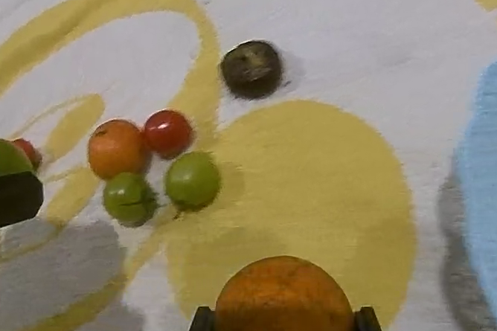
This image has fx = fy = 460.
Tell me if the dark wrinkled fruit at x=251, y=70 would slide into a 2 cm opening without touching the sides.
=> no
distance from the dark wrinkled fruit at x=251, y=70 to the small red tomato at x=168, y=130?
=> approximately 6.0 cm
